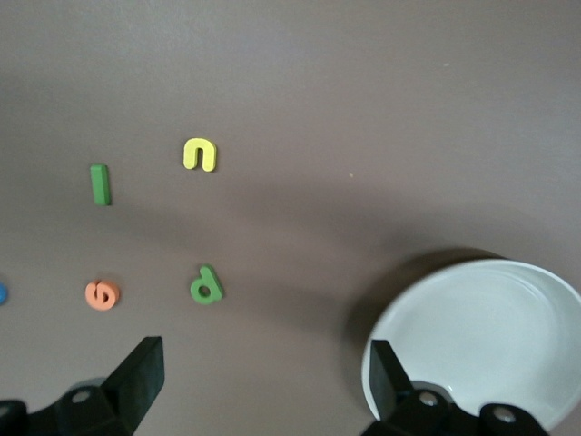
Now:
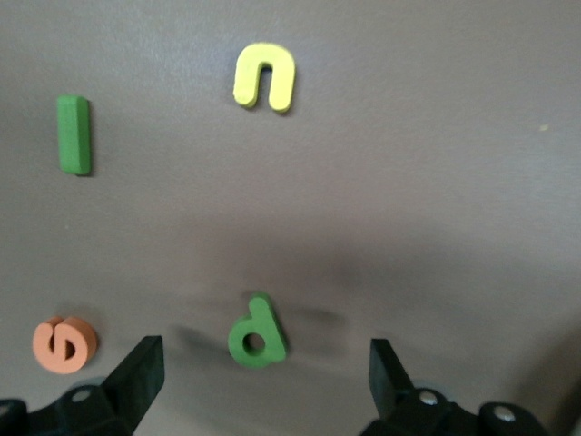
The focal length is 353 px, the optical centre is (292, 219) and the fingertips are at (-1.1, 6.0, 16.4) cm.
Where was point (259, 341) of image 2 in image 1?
[207, 290]
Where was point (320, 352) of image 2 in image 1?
[241, 294]
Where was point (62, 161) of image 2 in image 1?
[95, 198]
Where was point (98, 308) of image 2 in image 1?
[119, 274]
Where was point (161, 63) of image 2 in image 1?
[145, 145]
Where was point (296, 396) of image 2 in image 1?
[230, 318]
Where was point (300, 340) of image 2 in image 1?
[230, 288]
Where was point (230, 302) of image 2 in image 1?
[189, 270]
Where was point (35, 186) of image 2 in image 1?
[80, 211]
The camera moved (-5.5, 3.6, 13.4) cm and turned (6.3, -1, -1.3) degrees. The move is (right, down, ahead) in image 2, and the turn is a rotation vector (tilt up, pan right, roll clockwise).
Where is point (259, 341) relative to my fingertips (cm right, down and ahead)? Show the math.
Same point in image 1: (207, 290)
Lens distortion: small
With the camera's turn undone = (207, 290) rotated by (-6.3, 1, 1.3) degrees = (209, 329)
Parallax in x = 209 - 259 = -50 px
Pixels from centre = 209 - 292 = -83 px
Depth = (focal length * move right - pixels from centre * move ahead) / parallax = (353 * (-5.5) - (-83) * 13.4) / (-50) = (-1941.5 - (-1112.2)) / (-50) = -829.3 / (-50) = 16.6 cm
Right of the camera = (x - centre x) * depth / focal length = (259 - 292) * 16.6 / 353 = -1.6 cm
Down from the camera = (y - centre y) * depth / focal length = (341 - 219) * 16.6 / 353 = 5.7 cm
Offset = (right, down, depth) - fingertips = (-1.6, 5.7, 16.6) - (-1.1, 6.0, 16.4) = (-0.5, -0.3, 0.2) cm
Between the fingers? yes
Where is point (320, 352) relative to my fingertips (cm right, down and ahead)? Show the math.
Same point in image 1: (241, 294)
Lens distortion: small
With the camera's turn undone = (241, 294) rotated by (-6.3, 1, 1.3) degrees = (244, 334)
Parallax in x = 244 - 320 = -76 px
Pixels from centre = 244 - 292 = -48 px
Depth = (focal length * move right - pixels from centre * move ahead) / parallax = (353 * (-5.5) - (-48) * 13.4) / (-76) = (-1941.5 - (-643.2)) / (-76) = -1298.3 / (-76) = 17.1 cm
Right of the camera = (x - centre x) * depth / focal length = (320 - 292) * 17.1 / 353 = 1.4 cm
Down from the camera = (y - centre y) * depth / focal length = (352 - 219) * 17.1 / 353 = 6.4 cm
Offset = (right, down, depth) - fingertips = (1.4, 6.4, 17.1) - (-1.1, 6.0, 16.4) = (2.5, 0.4, 0.7) cm
Between the fingers? maybe
